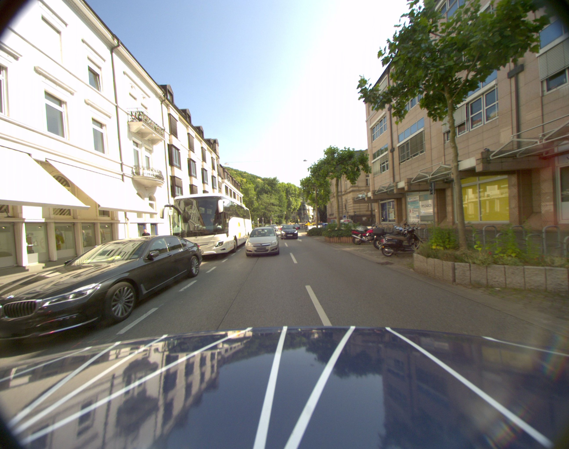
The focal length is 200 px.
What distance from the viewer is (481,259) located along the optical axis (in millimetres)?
4809

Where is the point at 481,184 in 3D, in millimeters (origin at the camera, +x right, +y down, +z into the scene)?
(12488, -2694, 12737)

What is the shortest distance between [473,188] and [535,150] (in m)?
4.57

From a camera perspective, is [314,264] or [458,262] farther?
[314,264]

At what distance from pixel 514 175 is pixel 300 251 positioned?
12.3m

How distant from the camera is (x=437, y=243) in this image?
555cm

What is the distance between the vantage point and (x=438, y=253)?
5484mm

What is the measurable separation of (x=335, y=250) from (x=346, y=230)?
428cm

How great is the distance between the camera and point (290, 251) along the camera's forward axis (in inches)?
485

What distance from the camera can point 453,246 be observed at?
5.45 m

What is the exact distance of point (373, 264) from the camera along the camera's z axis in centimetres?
809

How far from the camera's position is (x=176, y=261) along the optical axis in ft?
18.1

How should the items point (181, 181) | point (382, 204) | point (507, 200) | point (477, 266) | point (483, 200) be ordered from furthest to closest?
point (382, 204) → point (181, 181) → point (483, 200) → point (507, 200) → point (477, 266)

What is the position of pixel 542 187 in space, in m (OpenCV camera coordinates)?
(12.44, -1.89, 9.69)

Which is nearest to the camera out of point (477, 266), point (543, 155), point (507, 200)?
point (477, 266)

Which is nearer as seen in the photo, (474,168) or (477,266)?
(477,266)

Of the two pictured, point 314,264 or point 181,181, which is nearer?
point 314,264

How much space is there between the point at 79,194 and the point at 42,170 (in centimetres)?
187

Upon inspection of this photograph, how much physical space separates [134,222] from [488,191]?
80.0 feet

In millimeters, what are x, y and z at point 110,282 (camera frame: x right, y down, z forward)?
(-3119, 989, 3559)

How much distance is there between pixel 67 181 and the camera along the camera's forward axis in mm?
10326

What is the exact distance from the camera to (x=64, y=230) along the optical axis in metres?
10.5

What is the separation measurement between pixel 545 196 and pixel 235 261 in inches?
601
